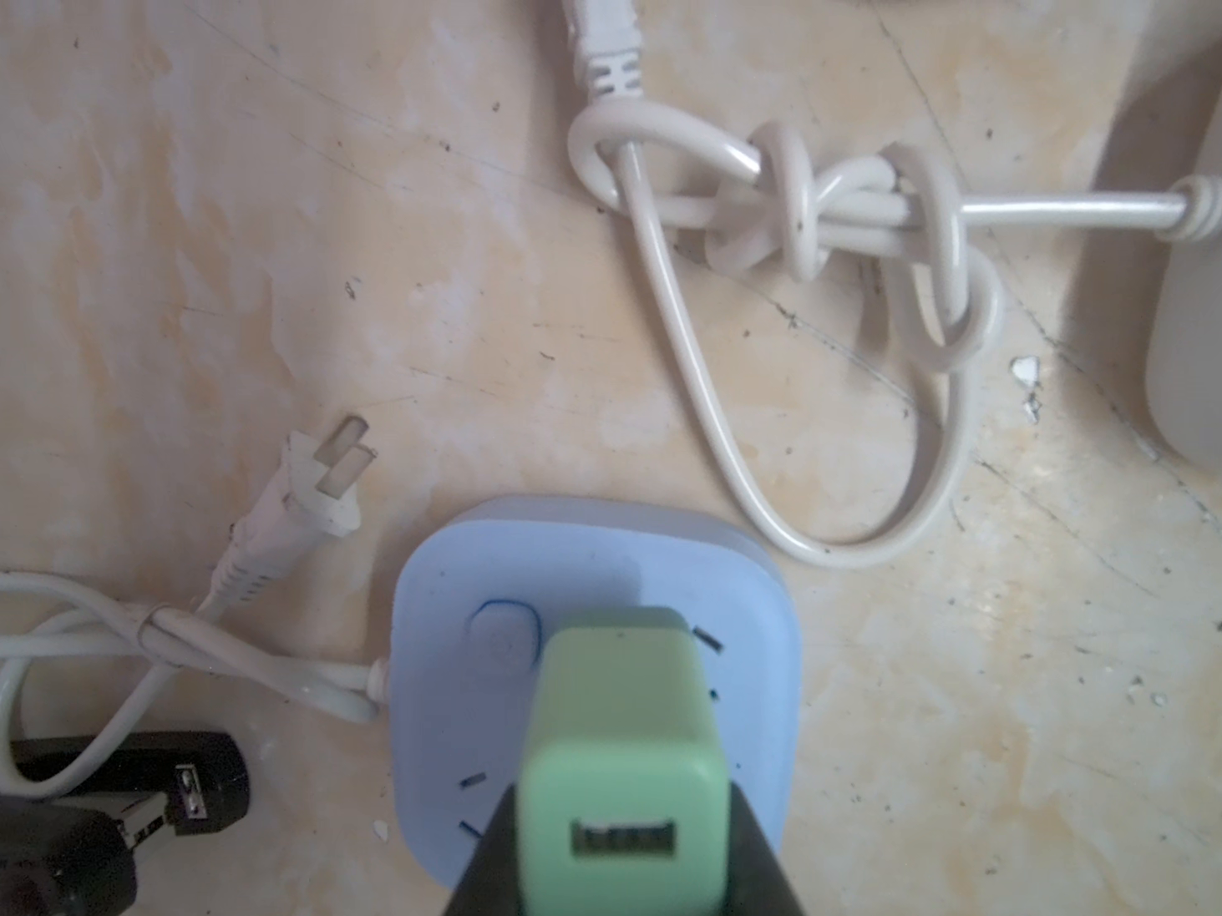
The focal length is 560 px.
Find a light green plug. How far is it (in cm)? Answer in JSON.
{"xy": [625, 766], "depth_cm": 6.5}
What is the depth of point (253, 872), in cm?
19.3
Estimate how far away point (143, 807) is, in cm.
16.2
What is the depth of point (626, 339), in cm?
14.6
